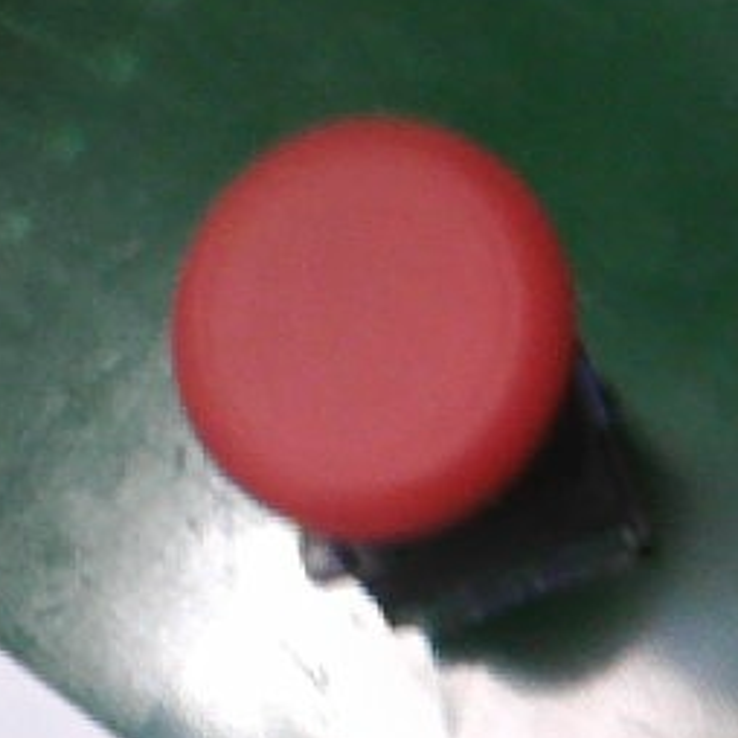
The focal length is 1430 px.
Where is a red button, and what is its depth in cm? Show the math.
Position in the image: (373, 326)
Endpoints: (268, 505), (482, 148)
Apparent size = sqrt((482 - 268)**2 + (505 - 148)**2) = 416 px
Real size ~ 3.5 cm
Distance = focal length * real size / apparent size = 1430 * 3.5 / 416 = 12.0 cm
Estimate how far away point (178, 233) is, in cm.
21.5
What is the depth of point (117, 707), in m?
0.204
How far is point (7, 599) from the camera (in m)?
0.209
